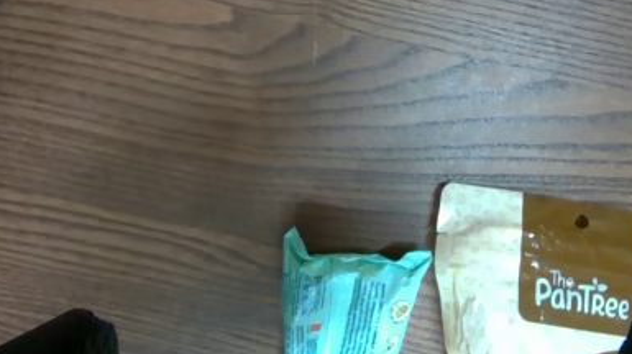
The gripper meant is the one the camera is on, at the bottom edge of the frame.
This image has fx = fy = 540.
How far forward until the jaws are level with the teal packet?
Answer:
around 5.5 inches
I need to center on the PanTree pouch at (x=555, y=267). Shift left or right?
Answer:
right
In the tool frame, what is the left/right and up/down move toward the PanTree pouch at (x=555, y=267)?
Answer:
right by 3.9 inches; down by 4.0 inches
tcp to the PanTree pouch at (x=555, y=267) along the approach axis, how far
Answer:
around 5.9 inches
